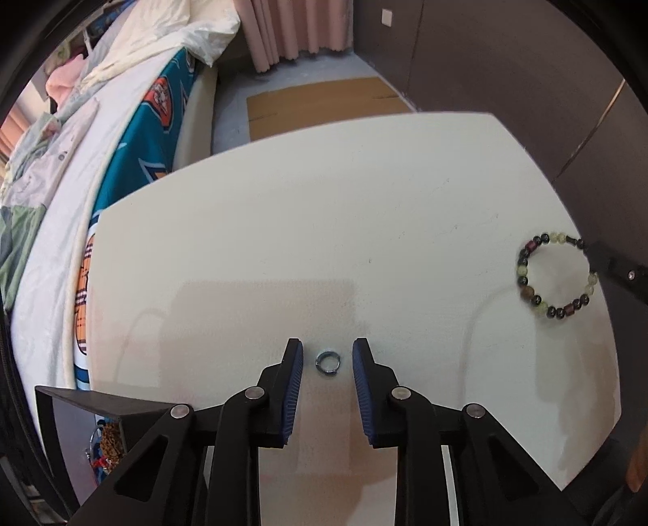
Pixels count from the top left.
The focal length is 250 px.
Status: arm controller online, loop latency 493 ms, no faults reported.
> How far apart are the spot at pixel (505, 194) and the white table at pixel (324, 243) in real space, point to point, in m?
Looks like 0.157 m.
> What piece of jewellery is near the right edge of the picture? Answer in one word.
Bracelet
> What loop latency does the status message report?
The reported loop latency is 493 ms.
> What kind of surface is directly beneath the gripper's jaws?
A white tabletop
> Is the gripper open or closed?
It is open
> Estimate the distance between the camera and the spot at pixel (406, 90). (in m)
It's roughly 0.838 m from the lens.
